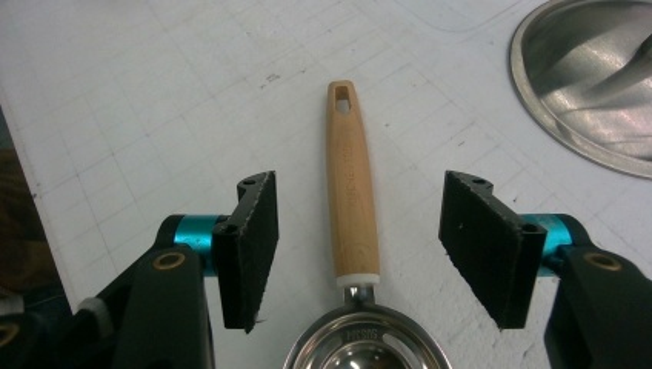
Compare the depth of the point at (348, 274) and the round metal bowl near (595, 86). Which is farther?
The round metal bowl near (595, 86) is more distant.

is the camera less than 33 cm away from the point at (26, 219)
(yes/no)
Yes.

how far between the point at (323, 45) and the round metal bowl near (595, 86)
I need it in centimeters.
About 17.0 cm, straight-line.

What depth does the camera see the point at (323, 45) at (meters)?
The camera is 0.233 m from the point at (323, 45).

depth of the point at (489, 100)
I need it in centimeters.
The camera is 20.5 cm from the point at (489, 100).

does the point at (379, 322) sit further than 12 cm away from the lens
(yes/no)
Yes.

